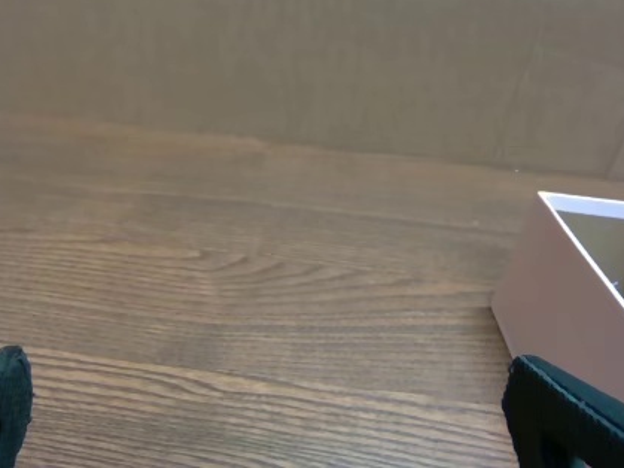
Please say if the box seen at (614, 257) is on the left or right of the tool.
right
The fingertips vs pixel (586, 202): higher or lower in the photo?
lower
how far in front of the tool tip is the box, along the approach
about 8.6 inches
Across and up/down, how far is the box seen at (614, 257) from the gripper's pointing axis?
9.6 inches right, then 4.5 inches down
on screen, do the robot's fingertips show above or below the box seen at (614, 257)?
below
